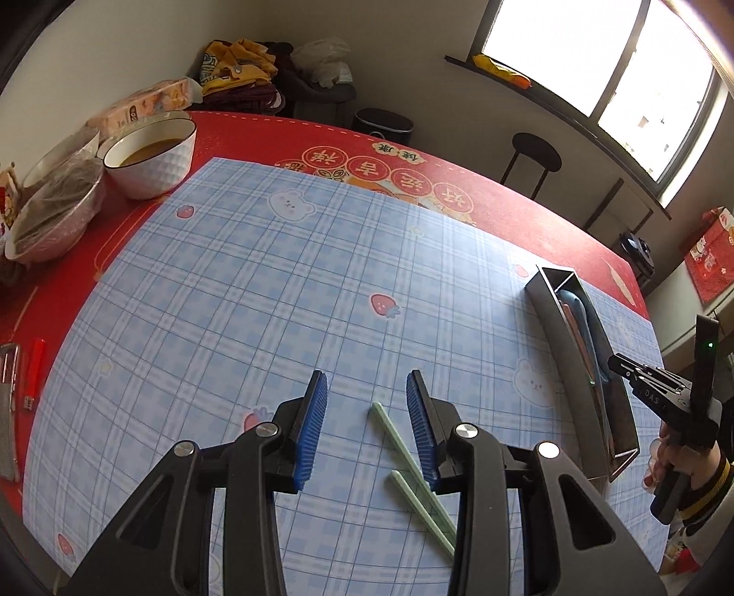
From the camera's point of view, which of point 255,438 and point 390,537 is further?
point 390,537

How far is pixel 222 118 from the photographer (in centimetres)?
45.0

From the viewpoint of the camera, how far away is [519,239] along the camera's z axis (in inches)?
15.85

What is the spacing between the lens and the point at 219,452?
0.227ft

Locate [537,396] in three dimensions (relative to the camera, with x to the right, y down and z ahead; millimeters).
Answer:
(185, 98, 250)

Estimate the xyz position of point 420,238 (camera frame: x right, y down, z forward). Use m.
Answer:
(0.070, -0.083, 0.340)

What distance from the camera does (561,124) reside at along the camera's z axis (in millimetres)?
808

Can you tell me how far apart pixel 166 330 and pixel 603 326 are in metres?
0.594

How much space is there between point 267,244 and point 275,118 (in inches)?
14.99

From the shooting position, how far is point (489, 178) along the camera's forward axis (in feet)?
3.686

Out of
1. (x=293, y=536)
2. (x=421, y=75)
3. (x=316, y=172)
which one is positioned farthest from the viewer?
(x=421, y=75)

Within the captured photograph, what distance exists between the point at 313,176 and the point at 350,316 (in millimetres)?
233

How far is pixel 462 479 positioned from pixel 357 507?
149 millimetres

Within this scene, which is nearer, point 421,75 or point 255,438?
point 255,438

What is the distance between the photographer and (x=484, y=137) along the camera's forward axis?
3.228ft

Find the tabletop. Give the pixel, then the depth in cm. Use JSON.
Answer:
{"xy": [275, 275], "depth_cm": 26.4}

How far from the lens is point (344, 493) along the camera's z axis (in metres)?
0.173

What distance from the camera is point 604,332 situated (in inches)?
10.79
